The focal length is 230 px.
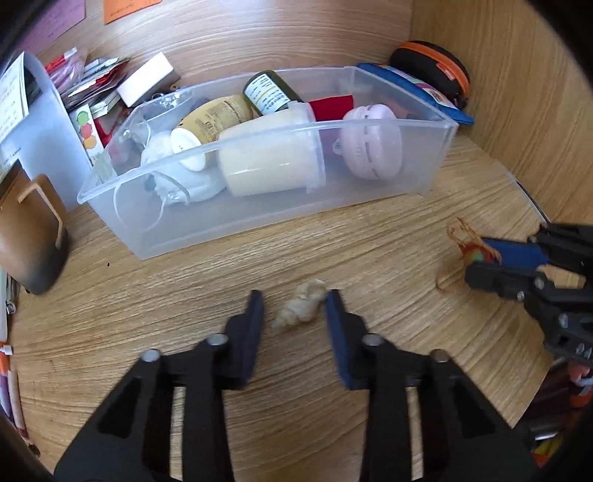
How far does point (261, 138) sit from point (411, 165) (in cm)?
11.7

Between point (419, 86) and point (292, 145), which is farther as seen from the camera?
point (419, 86)

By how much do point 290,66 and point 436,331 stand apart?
39.4 centimetres

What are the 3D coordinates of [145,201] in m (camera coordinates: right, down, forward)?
(-0.083, -0.021, 0.104)

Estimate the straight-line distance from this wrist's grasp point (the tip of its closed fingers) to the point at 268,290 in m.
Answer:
0.02

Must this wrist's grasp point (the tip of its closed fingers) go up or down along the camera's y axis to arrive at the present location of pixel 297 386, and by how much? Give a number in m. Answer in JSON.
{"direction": "down", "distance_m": 0.040}

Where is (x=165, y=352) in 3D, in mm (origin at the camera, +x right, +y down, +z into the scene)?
(-77, 66, 107)

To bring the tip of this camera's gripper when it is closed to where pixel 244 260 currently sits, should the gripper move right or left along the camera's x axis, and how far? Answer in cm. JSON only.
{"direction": "left", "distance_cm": 3.3}

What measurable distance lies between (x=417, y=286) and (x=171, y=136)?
0.646ft

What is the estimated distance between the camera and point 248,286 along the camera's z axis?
0.13 metres

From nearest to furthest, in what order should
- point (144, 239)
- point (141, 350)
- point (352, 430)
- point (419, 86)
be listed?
1. point (352, 430)
2. point (141, 350)
3. point (144, 239)
4. point (419, 86)

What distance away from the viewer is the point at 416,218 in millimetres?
168

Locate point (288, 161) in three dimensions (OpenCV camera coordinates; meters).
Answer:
(-0.004, -0.043, 0.119)

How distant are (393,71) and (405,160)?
0.25 m

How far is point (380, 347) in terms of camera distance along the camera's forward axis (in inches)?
2.84

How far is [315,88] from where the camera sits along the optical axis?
223 millimetres

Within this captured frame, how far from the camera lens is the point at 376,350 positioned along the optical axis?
0.233 feet

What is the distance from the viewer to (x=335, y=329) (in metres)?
0.10

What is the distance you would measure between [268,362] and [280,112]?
5.97 inches

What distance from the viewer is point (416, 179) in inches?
6.59

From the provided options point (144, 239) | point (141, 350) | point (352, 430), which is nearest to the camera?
point (352, 430)

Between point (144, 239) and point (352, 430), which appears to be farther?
point (144, 239)

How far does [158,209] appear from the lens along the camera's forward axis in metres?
0.11

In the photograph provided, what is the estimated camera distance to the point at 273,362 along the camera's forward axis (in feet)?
0.35

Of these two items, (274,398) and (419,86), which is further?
(419,86)

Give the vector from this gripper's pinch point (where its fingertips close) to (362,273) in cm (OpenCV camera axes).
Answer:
(4.2, -1.4, 0.9)

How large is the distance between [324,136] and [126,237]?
0.452 ft
